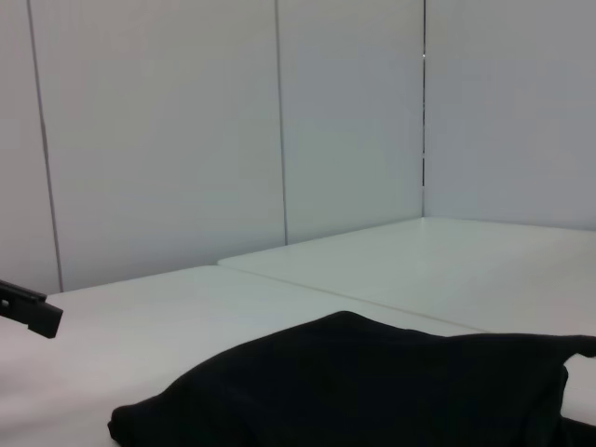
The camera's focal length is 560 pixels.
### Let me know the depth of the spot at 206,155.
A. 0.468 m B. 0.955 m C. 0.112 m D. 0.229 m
B.

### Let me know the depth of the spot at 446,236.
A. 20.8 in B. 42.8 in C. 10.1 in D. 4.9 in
B.

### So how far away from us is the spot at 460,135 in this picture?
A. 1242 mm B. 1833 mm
A.

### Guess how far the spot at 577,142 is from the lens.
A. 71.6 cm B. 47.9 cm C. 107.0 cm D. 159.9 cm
C.

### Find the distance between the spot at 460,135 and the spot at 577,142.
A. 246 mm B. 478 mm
A.

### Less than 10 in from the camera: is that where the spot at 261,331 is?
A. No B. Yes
A.

